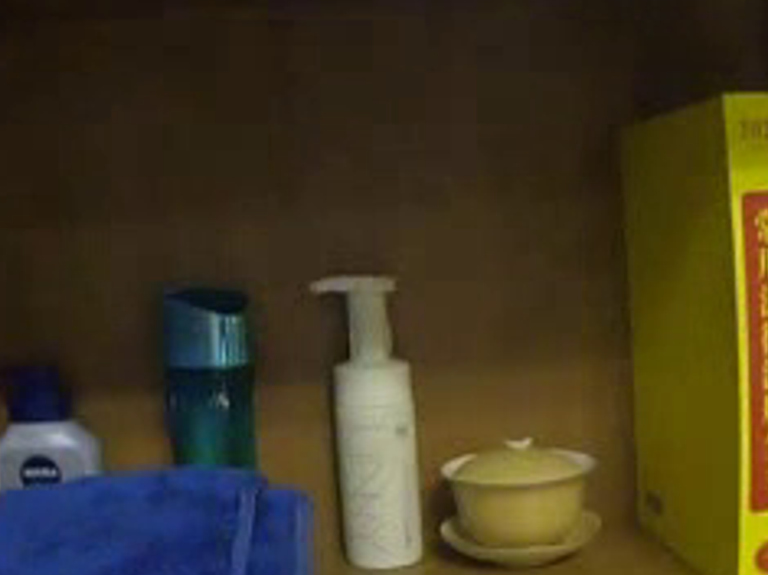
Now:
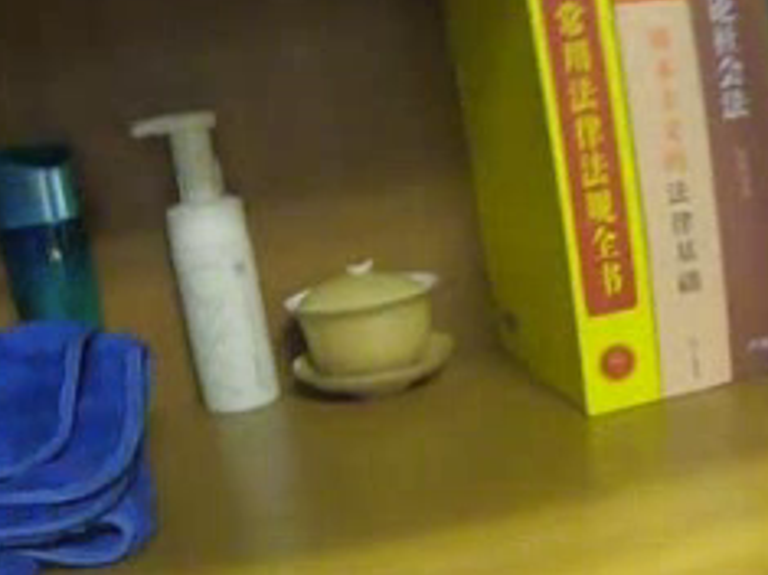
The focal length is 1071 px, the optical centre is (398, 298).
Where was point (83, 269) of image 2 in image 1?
[243, 414]
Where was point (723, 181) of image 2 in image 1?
out of view
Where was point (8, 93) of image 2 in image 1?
[186, 229]
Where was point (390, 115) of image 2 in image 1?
[559, 291]
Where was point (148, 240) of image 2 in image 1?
[311, 392]
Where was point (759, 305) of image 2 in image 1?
out of view
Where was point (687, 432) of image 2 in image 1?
out of view
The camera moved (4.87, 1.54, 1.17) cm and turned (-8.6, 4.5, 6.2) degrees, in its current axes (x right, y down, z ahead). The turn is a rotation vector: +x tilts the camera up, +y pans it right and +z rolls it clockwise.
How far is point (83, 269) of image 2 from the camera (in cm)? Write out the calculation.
Same point in image 1: (243, 414)
Lens distortion: too large to triangulate
Depth ~ 60.5 cm
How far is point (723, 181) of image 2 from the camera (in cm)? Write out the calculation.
Same point in image 1: out of view, so can't triangulate
Depth ~ 51.4 cm
